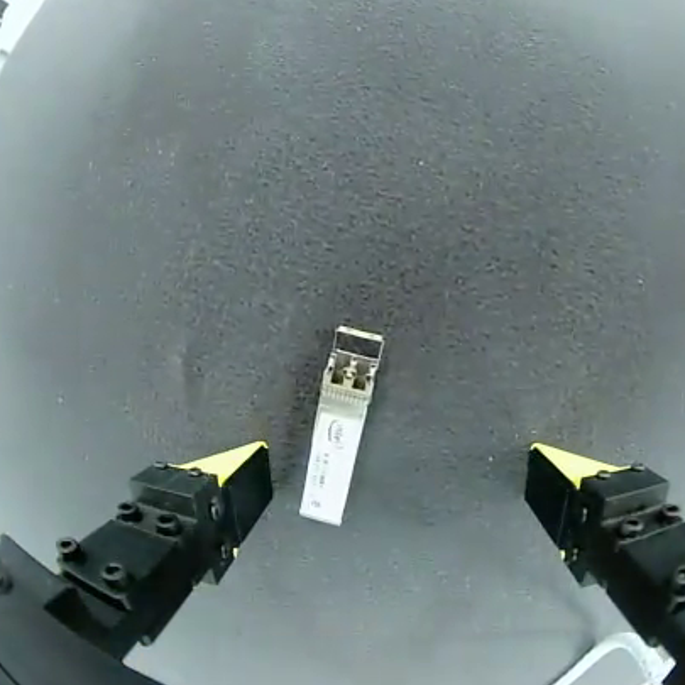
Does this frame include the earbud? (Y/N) N
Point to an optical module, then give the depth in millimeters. x=340, y=447, 96 mm
